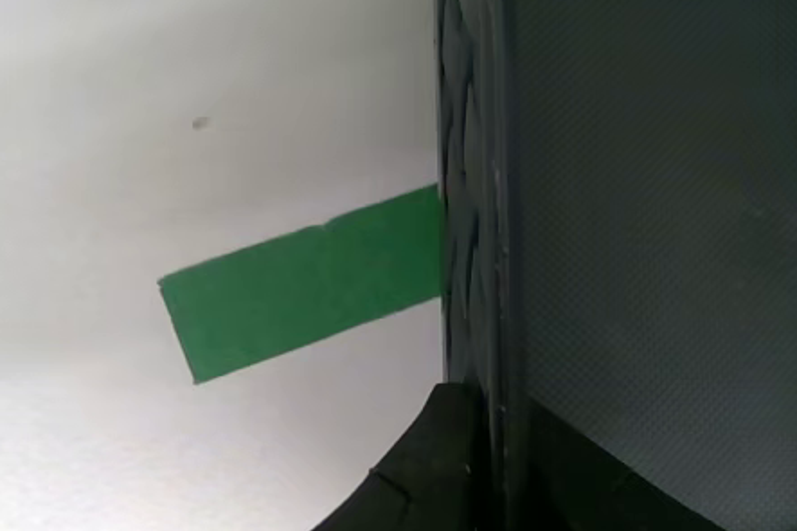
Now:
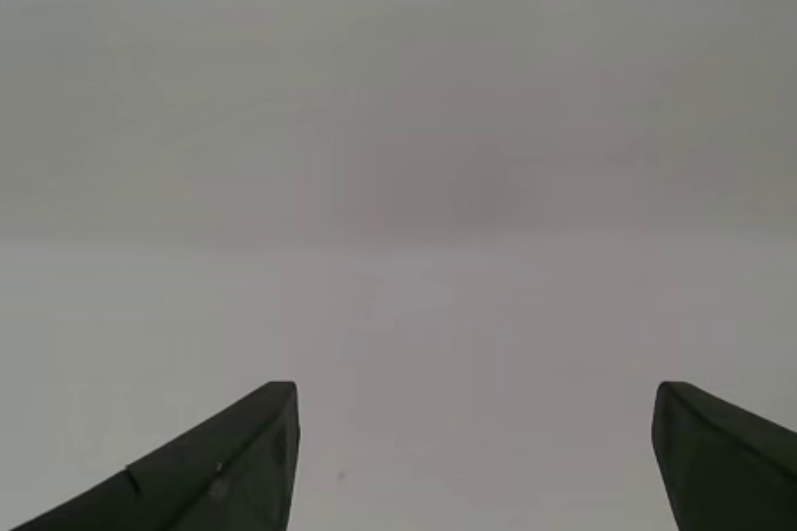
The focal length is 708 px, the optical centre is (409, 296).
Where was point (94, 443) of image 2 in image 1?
out of view
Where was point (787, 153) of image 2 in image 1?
out of view
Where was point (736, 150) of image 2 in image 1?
out of view
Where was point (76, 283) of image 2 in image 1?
out of view
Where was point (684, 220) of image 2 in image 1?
out of view
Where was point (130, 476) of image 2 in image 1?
on the gripper
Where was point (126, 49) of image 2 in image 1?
out of view
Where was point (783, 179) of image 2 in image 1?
out of view
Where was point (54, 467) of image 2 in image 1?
out of view
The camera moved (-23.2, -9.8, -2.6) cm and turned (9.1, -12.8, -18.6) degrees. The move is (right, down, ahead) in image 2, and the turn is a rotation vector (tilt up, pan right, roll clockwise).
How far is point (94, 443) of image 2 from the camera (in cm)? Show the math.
Same point in image 1: out of view, so can't triangulate
Depth ≈ 21.9 cm
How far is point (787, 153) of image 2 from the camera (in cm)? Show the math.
Same point in image 1: out of view, so can't triangulate
Depth ≈ 21.5 cm
